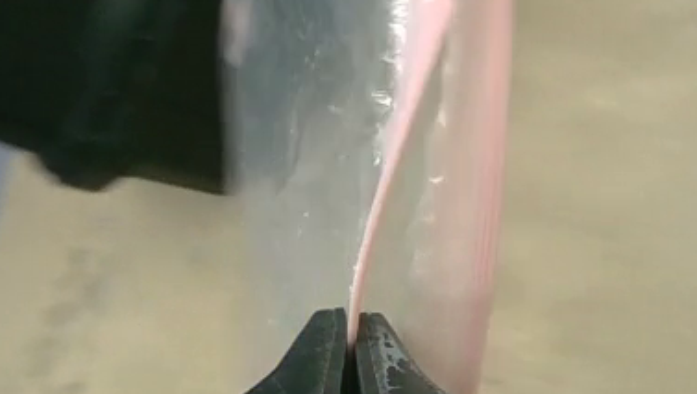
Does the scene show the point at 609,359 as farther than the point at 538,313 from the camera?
No

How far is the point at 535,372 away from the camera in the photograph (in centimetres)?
32.7

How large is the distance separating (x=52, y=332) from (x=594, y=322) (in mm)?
450

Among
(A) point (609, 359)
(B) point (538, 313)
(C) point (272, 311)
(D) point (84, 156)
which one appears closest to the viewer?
(A) point (609, 359)

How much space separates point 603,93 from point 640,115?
0.067 ft

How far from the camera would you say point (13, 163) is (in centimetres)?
75.6

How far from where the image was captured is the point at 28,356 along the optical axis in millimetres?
641

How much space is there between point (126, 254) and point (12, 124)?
0.670ft

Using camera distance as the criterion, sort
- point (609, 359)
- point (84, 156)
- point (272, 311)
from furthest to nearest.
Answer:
point (272, 311) > point (84, 156) > point (609, 359)

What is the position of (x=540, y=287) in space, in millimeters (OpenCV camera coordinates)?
(79, 37, 333)

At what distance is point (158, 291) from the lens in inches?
21.01

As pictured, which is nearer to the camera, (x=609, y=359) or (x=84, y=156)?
(x=609, y=359)

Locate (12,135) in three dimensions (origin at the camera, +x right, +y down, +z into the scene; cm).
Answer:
(-16.3, -3.0, 38.9)

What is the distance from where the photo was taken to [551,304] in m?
0.33

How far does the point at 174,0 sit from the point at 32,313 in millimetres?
372

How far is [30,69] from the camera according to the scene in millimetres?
375

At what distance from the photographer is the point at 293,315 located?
429mm

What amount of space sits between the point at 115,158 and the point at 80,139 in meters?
0.02

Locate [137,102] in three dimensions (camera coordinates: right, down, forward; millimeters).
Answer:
(-103, -47, 394)

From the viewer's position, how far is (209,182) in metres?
0.47

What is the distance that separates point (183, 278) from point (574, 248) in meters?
0.28

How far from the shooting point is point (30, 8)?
1.203ft

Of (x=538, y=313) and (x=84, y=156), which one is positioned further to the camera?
(x=84, y=156)
